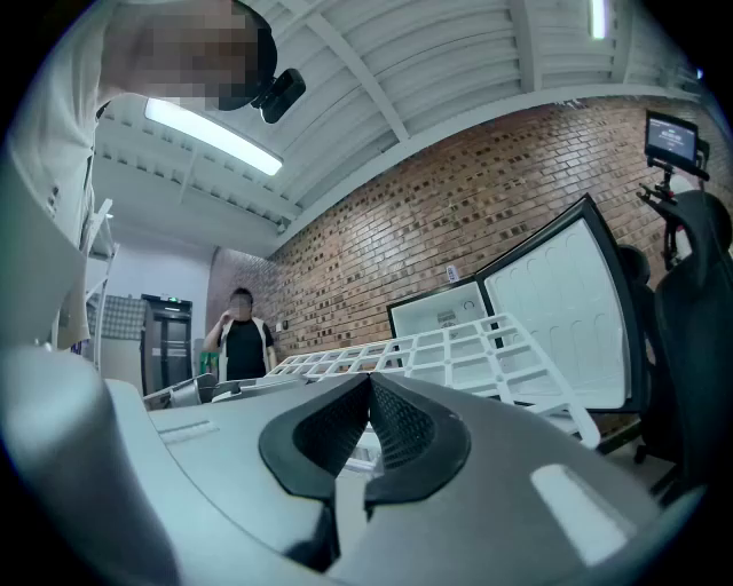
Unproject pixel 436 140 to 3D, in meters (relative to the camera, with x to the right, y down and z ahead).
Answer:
(0.573, -1.266, 1.125)

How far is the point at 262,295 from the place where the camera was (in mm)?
2214

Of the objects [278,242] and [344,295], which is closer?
[344,295]

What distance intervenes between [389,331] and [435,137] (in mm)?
1636

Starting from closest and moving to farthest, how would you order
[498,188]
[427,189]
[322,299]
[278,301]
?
[498,188]
[427,189]
[322,299]
[278,301]

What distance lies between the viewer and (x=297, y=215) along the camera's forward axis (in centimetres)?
205.2

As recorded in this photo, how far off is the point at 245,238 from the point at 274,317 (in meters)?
1.089

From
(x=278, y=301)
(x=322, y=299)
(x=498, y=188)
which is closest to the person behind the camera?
(x=498, y=188)

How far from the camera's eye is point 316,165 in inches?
63.85

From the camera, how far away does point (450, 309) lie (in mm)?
800

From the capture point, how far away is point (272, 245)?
84.98 inches

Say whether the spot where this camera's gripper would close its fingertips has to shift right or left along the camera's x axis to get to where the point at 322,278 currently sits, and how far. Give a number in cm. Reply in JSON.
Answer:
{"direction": "left", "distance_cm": 42.5}

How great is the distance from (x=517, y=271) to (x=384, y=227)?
1032mm

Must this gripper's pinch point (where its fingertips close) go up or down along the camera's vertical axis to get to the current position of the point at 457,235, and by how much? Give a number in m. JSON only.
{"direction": "up", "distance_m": 0.393}

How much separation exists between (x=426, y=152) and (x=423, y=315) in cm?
132.1

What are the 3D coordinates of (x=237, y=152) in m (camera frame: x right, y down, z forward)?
(-1.020, -1.067, 0.925)

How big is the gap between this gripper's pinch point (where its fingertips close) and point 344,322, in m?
1.268

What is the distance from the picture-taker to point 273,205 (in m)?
1.819

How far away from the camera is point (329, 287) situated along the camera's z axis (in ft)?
4.906

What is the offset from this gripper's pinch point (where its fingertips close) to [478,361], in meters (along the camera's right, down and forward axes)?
(0.096, 0.005, 0.015)

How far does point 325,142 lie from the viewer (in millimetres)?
1392

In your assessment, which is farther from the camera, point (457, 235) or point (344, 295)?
point (344, 295)

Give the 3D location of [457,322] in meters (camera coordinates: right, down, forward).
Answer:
(0.427, 0.156, 0.771)

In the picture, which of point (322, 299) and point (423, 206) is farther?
point (322, 299)

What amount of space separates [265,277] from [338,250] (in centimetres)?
144.3

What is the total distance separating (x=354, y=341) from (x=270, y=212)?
2093 mm

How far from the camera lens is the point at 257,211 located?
6.532ft
